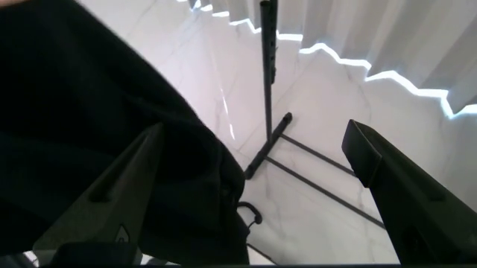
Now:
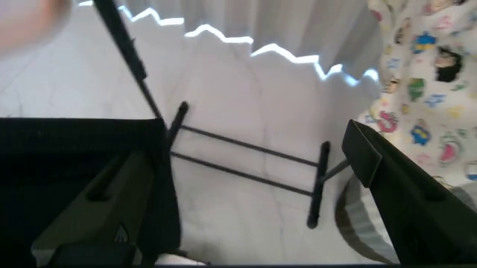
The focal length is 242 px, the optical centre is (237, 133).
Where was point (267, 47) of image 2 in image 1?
[384, 73]
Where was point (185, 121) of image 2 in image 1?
[286, 131]
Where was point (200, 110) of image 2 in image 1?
[303, 124]
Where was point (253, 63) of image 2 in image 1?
[367, 88]
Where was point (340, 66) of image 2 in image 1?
[475, 107]
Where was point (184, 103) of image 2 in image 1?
[289, 114]
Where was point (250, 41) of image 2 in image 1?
[367, 65]
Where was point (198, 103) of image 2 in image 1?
[302, 117]
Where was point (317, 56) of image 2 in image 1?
[445, 92]
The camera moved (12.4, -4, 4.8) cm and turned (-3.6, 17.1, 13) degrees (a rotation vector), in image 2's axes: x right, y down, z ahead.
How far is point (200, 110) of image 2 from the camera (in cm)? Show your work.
Same point in image 1: (303, 124)
Lens distortion: small
Corrected for the turn = (303, 124) rotated by (3.6, -17.1, -13) degrees = (225, 103)
Shift in x = 225 − 200 = 25 px
Pixels from centre = 225 − 237 = -12 px
Depth = (focal length × move right − pixels from centre × move ahead) ÷ shift = (242 × 12.4 − (-12) × 4.8) ÷ 25 = (3000.8 − (-57.6)) ÷ 25 = 3058.4 ÷ 25 = 122.3 cm
